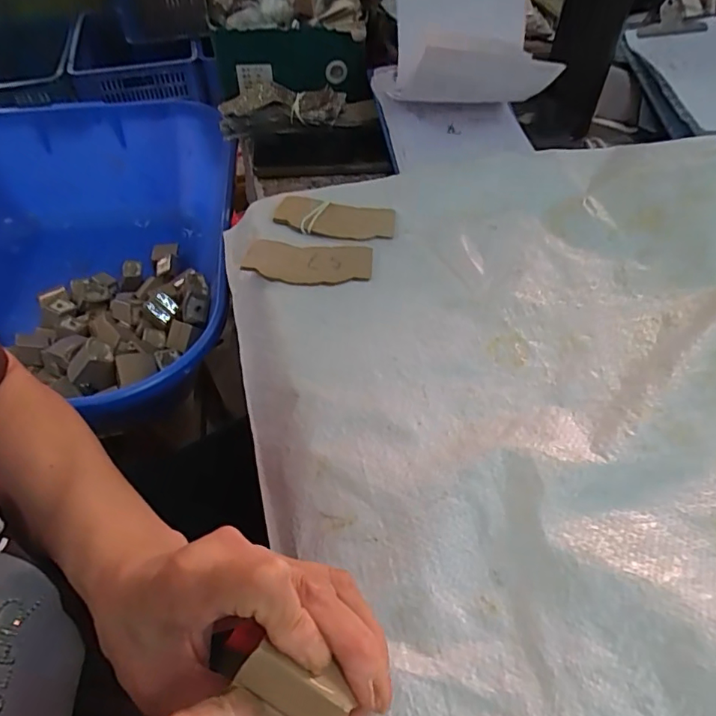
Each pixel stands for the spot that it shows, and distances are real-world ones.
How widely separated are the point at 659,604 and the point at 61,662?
0.994ft

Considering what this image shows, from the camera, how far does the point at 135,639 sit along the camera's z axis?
0.205 m

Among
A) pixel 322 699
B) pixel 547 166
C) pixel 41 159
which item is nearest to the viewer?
pixel 322 699

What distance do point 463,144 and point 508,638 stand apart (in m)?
0.470

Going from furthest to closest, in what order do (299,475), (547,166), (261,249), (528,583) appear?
1. (547,166)
2. (261,249)
3. (299,475)
4. (528,583)

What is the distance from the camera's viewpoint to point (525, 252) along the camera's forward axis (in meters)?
0.461

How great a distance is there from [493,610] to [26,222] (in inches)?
37.15

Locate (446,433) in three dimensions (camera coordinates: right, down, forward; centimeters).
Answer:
(5.9, 5.0, 34.4)

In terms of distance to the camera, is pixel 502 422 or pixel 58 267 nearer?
pixel 502 422

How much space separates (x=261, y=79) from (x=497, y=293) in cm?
37.8

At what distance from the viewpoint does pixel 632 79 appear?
24.45 inches

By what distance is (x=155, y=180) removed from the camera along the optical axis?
2.901ft

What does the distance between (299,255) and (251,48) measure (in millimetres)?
282

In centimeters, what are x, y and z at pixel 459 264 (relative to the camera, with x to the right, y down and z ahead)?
(8.8, -8.1, 45.0)

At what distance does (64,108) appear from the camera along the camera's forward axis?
0.839 m

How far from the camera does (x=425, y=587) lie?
0.914 feet

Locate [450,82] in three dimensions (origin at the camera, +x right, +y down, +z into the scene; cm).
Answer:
(8.9, -26.5, 49.8)

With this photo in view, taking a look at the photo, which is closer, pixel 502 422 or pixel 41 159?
pixel 502 422

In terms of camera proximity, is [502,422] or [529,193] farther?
[529,193]

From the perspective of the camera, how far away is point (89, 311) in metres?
0.719

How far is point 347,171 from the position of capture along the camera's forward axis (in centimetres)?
53.4

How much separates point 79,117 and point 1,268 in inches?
11.01

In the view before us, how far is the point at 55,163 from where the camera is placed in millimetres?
868
